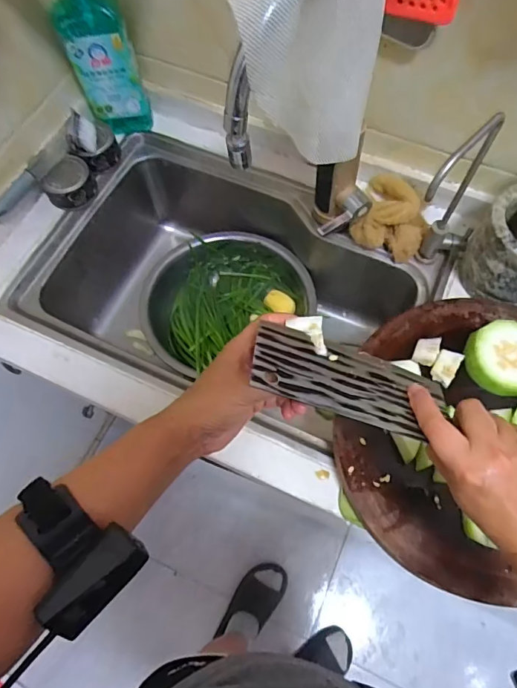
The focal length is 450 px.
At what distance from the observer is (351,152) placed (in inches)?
21.62

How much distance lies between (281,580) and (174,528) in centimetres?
33.3

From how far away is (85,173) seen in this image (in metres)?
0.782

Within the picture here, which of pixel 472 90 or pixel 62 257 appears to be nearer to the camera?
pixel 472 90

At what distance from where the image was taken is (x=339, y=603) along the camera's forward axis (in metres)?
1.189

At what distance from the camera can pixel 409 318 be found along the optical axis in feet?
2.056

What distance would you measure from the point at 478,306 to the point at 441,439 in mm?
368

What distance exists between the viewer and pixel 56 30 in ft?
2.346

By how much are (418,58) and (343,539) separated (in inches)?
44.80

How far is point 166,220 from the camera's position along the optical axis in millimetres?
996

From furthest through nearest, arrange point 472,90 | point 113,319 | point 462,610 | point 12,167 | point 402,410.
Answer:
point 462,610 > point 113,319 > point 12,167 > point 472,90 > point 402,410

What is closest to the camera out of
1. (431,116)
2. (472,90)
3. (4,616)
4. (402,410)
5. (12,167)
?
(4,616)

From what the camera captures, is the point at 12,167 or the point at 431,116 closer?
the point at 431,116

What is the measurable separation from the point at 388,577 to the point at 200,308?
910mm

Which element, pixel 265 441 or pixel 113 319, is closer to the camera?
pixel 265 441

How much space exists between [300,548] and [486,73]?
116.5 cm

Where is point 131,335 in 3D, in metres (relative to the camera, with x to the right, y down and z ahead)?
(-0.265, -0.016, 0.949)

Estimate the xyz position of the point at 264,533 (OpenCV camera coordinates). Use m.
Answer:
(0.019, 0.546, 1.268)

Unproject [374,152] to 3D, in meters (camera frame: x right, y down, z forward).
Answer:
(0.194, -0.318, 0.744)

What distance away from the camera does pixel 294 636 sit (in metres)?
1.188

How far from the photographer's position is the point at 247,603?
115.3cm

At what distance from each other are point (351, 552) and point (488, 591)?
2.661ft

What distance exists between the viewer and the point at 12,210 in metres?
0.757
